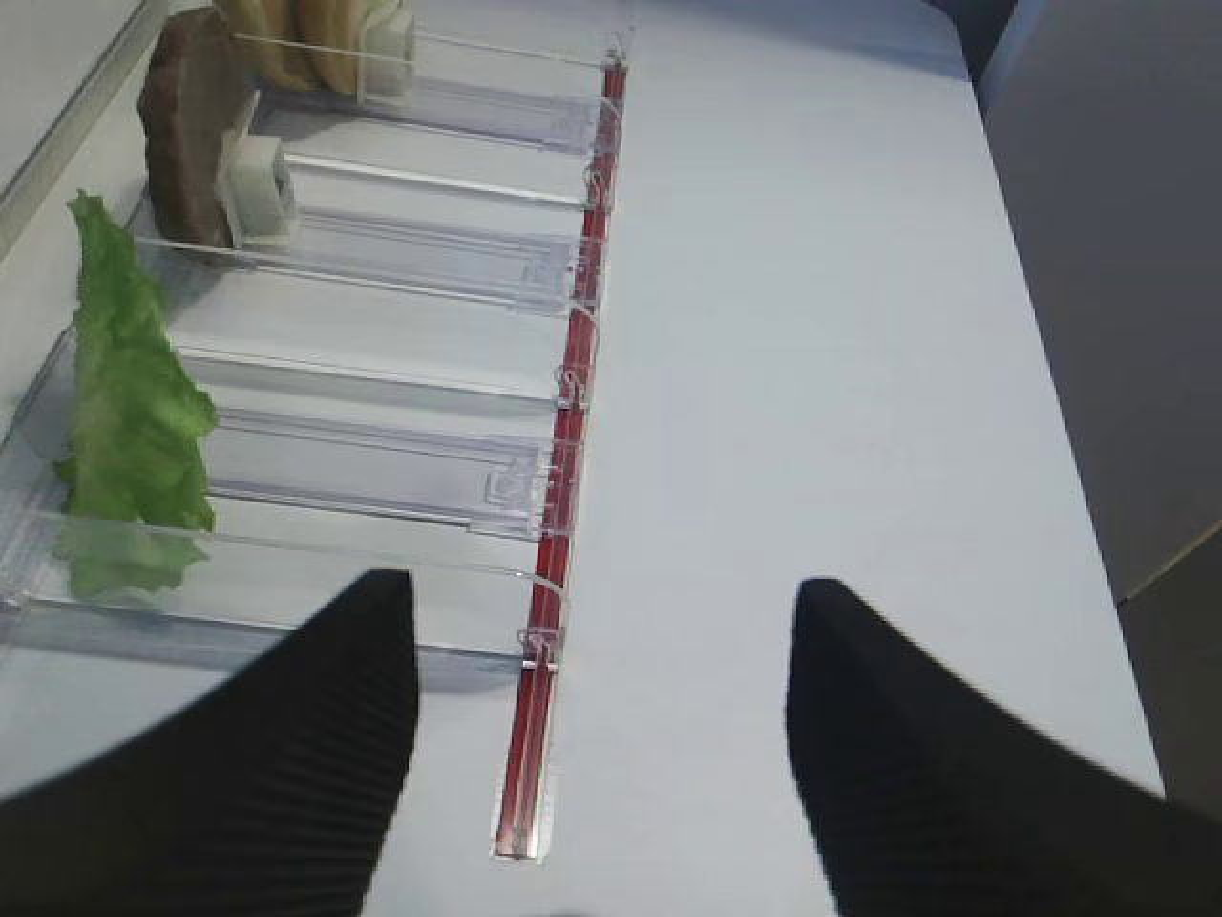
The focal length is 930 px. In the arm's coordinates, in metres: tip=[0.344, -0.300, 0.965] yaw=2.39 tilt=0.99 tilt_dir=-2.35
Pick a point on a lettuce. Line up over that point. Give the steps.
Lettuce: pixel (134, 411)
Where the gripper would land: (577, 895)
Gap right in the image ≈ -0.148 m
Gap up in the image ≈ 0.132 m
Image right, in the arm's axes = (cos(yaw), sin(yaw)) = (cos(2.39), sin(2.39)) = (-0.731, 0.683)
Image up, in the arm's axes = (-sin(yaw), cos(yaw)) = (-0.683, -0.731)
Move = gap right * image right + gap up * image up = -0.148 * (-0.731, 0.683) + 0.132 * (-0.683, -0.731) = (0.018, -0.198) m
Target = tip + move = (0.344, -0.300) + (0.018, -0.198) = (0.362, -0.498) m
Length of the move = sqrt(0.018^2 + (-0.198)^2) = 0.199 m
Lined up already (within 0.02 m)? 0.199 >= 0.02, so no
